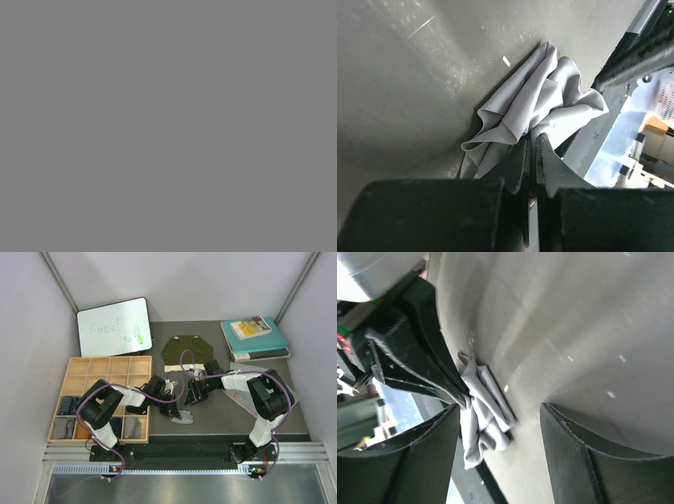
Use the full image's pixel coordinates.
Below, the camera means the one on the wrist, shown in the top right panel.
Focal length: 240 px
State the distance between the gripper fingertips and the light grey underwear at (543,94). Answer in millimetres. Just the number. 32
